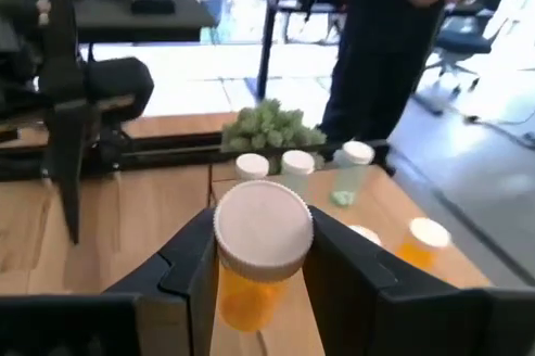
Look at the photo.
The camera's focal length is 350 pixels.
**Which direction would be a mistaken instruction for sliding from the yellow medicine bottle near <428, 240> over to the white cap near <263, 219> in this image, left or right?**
right

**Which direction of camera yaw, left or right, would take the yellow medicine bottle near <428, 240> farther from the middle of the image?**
left

